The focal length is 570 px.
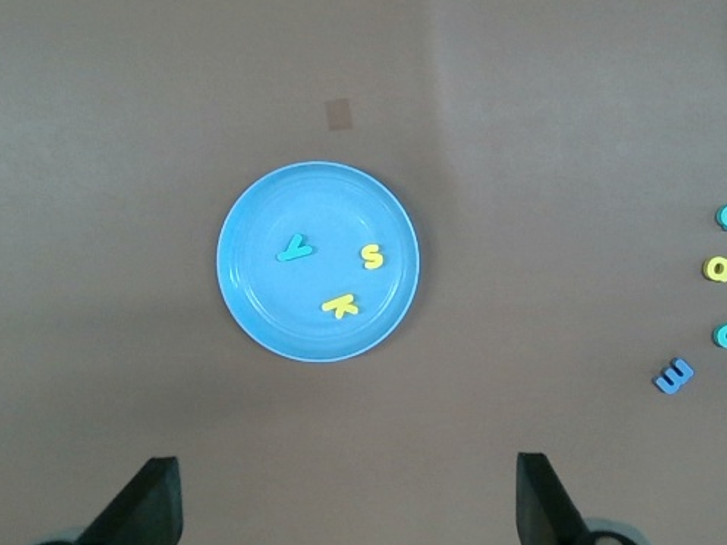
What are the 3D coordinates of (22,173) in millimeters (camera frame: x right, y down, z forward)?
(-342, -100, 577)

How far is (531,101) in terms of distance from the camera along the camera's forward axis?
0.554 metres

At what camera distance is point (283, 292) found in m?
0.581

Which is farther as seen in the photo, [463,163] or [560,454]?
[560,454]

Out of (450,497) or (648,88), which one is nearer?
(648,88)

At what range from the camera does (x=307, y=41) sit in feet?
1.812

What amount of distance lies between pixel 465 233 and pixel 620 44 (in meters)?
0.243

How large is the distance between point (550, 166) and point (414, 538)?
1.375ft

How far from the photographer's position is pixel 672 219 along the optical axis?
1.857 ft

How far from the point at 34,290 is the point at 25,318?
0.031 m

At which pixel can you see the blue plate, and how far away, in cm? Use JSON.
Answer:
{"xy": [255, 306], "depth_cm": 58.0}

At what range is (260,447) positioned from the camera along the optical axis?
60.8 cm

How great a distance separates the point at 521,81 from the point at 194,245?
368mm

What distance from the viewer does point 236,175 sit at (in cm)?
57.2

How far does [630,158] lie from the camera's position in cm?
55.9

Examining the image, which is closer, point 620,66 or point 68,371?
point 620,66

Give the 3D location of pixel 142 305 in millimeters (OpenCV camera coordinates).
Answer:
(-226, 33, 592)

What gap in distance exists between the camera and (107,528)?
4.69 inches
